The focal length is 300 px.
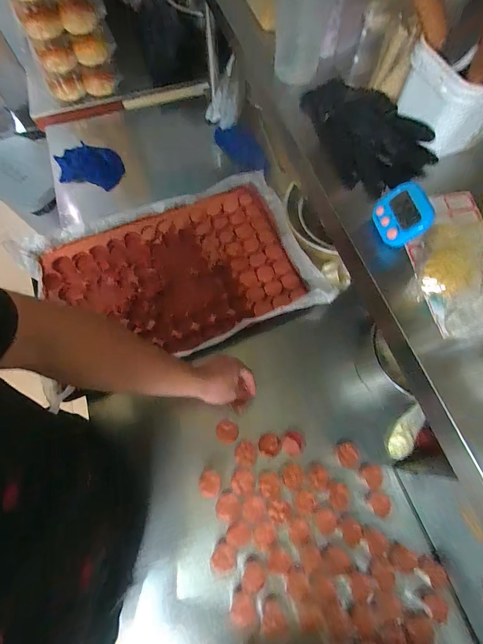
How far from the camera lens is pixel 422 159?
44.3cm

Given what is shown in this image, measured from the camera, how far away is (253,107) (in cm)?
79.8

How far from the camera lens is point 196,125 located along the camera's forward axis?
3.461 feet

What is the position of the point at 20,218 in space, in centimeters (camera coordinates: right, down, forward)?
(-95.8, -45.0, 132.1)

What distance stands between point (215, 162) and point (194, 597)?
1.29 meters

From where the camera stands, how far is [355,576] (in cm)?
52.6

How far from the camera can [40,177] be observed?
1.21m

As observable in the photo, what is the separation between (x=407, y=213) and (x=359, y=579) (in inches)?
23.48

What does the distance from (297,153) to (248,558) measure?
2.706 ft

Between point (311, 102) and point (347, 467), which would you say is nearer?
point (311, 102)

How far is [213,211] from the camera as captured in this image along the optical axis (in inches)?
30.62

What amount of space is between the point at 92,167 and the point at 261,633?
3.603ft

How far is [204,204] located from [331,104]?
1.223ft

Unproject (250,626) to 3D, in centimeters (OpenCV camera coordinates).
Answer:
(1.4, 49.7, 49.7)

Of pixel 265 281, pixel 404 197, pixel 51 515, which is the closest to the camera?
pixel 404 197

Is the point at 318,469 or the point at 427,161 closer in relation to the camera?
the point at 427,161

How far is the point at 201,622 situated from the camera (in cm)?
51.7

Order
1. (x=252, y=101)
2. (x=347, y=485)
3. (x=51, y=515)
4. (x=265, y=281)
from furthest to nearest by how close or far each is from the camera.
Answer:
(x=252, y=101)
(x=265, y=281)
(x=347, y=485)
(x=51, y=515)

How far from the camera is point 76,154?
869mm

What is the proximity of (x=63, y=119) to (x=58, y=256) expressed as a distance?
52.0 cm

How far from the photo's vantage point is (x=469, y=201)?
42.7 centimetres

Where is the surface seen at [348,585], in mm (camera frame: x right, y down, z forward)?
(183, 451, 521)

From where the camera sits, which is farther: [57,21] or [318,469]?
[57,21]
